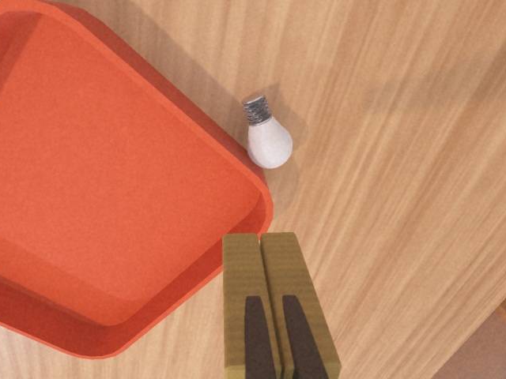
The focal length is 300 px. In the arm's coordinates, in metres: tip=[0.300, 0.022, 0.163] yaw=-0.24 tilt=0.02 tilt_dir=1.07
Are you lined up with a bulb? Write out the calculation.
Bulb: pixel (265, 133)
Going straight down, the gripper lands at: (236, 133)
Gap right in the image ≈ 0.015 m
Gap up in the image ≈ 0.007 m
Image right, in the arm's axes = (cos(yaw), sin(yaw)) = (cos(-0.24), sin(-0.24)) = (0.971, -0.238)
Image up, in the arm's axes = (-sin(yaw), cos(yaw)) = (0.238, 0.971)
Move = gap right * image right + gap up * image up = 0.015 * (0.971, -0.238) + 0.007 * (0.238, 0.971) = (0.016, 0.003) m
Goal = tip + move = (0.300, 0.022) + (0.016, 0.003) = (0.316, 0.025) m
Length of the move = sqrt(0.016^2 + 0.003^2) = 0.016 m
Lined up (within 0.02 m)? 0.016 < 0.02, so yes
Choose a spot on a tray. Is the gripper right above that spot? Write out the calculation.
Tray: pixel (67, 185)
Going straight down, the gripper lands at: (236, 133)
Gap right in the image ≈ -0.112 m
Gap up in the image ≈ -0.031 m
Image right, in the arm's axes = (cos(yaw), sin(yaw)) = (cos(-0.24), sin(-0.24)) = (0.971, -0.238)
Image up, in the arm's axes = (-sin(yaw), cos(yaw)) = (0.238, 0.971)
Move = gap right * image right + gap up * image up = -0.112 * (0.971, -0.238) + (-0.031) * (0.238, 0.971) = (-0.116, -0.003) m
Goal = tip + move = (0.300, 0.022) + (-0.116, -0.003) = (0.184, 0.019) m
Length of the move = sqrt((-0.116)^2 + (-0.003)^2) = 0.116 m
Lined up (within 0.02 m)? 0.116 >= 0.02, so no
